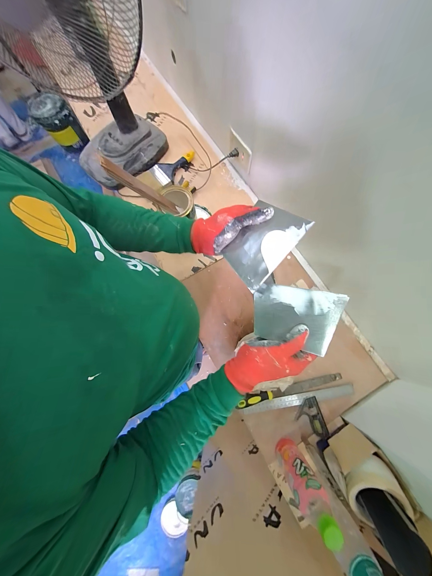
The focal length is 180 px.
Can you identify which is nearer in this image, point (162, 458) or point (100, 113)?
point (162, 458)

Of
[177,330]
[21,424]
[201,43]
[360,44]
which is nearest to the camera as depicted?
[21,424]

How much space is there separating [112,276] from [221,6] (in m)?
0.73

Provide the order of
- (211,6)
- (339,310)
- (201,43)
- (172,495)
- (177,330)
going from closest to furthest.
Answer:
(339,310), (177,330), (211,6), (201,43), (172,495)

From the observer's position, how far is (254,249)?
319 millimetres

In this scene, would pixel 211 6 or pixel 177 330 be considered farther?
pixel 211 6

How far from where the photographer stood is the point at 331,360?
526mm

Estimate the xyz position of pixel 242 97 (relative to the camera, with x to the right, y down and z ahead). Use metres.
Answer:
(0.108, -0.771, 0.737)

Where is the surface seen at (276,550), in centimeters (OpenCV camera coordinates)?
(15.6, 67.7, 47.1)

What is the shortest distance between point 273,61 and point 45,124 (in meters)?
2.11

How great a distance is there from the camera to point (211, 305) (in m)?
0.58

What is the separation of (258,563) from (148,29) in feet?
5.63

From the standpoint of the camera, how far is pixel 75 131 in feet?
5.72

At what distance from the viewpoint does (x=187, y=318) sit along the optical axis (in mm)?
370

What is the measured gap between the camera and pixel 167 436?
0.29 meters

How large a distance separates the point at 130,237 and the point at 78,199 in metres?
0.10

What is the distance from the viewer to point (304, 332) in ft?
0.92

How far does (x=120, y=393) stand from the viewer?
201 millimetres

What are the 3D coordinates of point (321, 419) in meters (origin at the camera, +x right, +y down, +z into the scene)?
(0.282, 0.349, 0.486)

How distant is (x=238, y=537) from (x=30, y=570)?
0.72m

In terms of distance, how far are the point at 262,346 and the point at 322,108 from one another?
0.98 meters

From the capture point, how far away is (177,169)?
70.3cm

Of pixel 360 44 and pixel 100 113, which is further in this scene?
pixel 100 113
